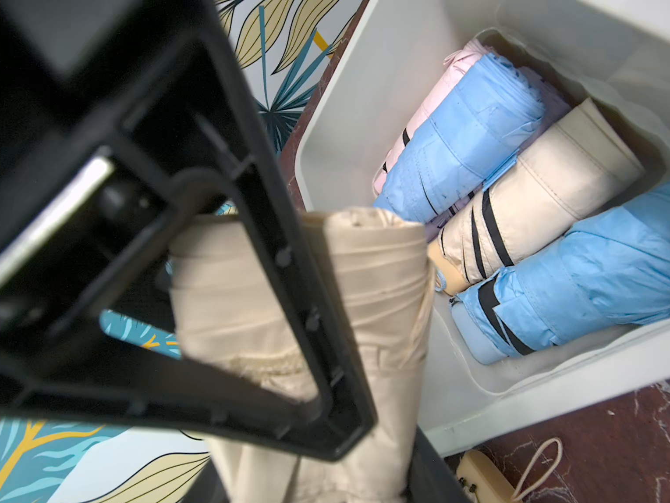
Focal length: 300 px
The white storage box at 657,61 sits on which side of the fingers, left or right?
right

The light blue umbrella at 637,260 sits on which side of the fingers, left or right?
right

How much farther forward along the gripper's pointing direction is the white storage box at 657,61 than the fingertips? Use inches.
3.0 inches

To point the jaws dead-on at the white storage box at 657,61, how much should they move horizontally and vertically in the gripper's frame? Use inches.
5.3 inches right, 4.0 inches up

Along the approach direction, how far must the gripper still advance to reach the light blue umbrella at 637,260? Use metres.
0.088 metres

